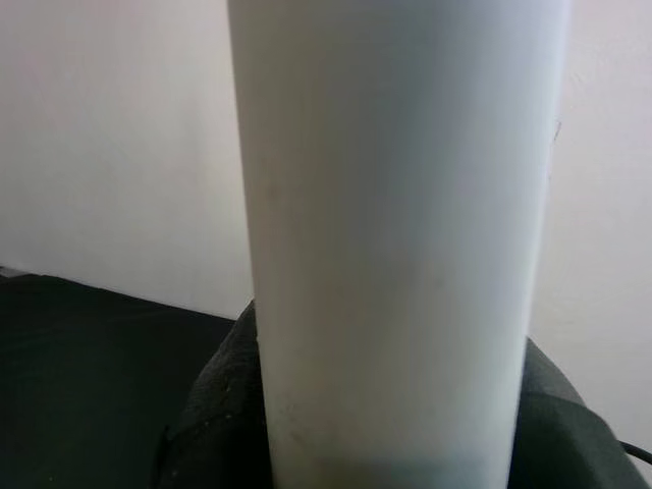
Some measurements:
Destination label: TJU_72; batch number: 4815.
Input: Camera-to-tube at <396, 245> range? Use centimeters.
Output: 5.0
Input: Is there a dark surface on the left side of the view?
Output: Yes, a dark surface is visible on the left side.
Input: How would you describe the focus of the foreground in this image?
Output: The foreground appears soft and somewhat blurred.
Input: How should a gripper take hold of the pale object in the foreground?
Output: Gently, around its sides
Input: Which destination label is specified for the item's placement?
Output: The specified destination label is TJU_72.
